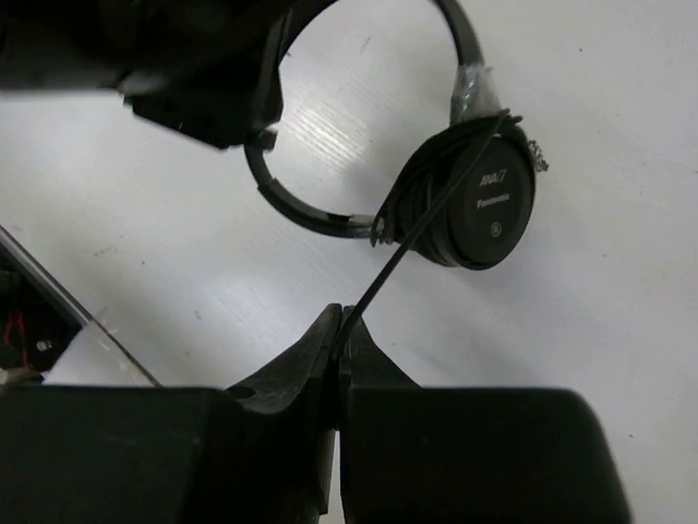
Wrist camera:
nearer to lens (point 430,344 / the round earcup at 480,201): the round earcup at 480,201
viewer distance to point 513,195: 9.2 in
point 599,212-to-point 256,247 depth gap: 2.7 in
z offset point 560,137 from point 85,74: 9.0 in
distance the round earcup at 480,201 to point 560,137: 6.4 in
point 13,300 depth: 17.6 in
